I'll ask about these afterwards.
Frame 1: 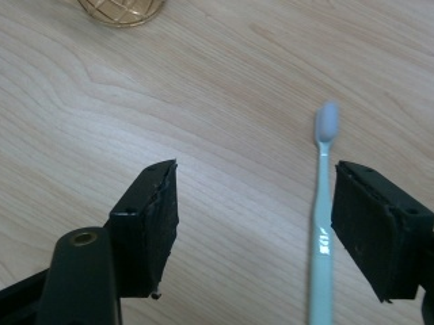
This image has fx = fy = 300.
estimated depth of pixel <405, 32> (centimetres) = 23.6
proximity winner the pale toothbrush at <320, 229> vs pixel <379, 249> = pixel <379, 249>
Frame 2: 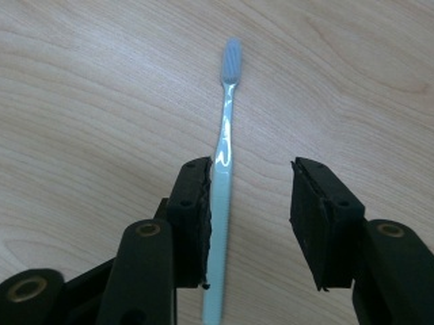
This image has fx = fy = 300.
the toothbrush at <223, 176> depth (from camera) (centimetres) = 19.5
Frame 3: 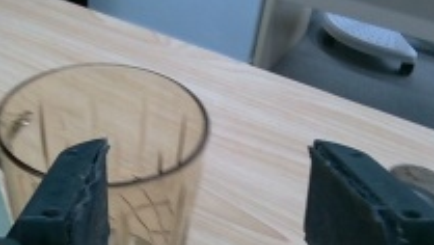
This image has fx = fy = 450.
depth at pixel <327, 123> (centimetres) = 38.0
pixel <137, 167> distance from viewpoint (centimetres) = 21.7
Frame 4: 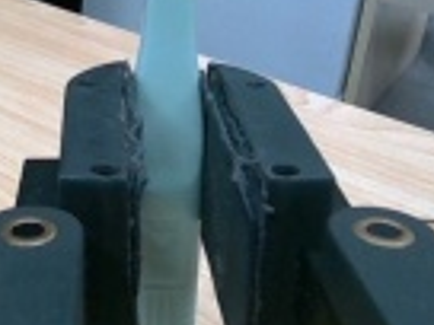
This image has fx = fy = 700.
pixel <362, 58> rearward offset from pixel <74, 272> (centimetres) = 147.2
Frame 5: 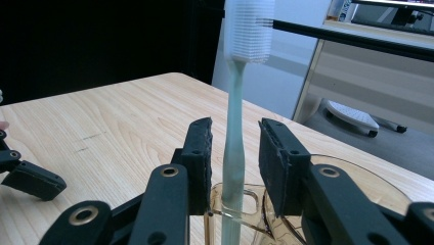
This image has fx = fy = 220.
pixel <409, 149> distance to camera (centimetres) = 160.5
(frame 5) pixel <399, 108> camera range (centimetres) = 115.7
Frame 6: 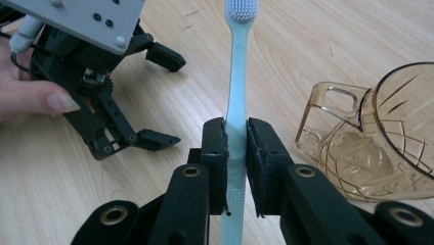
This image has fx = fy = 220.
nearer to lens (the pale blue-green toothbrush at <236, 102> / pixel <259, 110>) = pale blue-green toothbrush at <236, 102>
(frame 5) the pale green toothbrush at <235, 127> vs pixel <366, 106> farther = pixel <366, 106>
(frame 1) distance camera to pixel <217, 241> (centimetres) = 17.8
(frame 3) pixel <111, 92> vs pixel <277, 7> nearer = pixel <111, 92>
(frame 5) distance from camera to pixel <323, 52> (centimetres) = 128.9
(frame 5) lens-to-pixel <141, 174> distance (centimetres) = 24.5
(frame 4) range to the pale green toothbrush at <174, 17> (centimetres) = 9.8
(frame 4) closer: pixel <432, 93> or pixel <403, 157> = pixel <403, 157>
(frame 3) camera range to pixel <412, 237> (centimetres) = 7.1
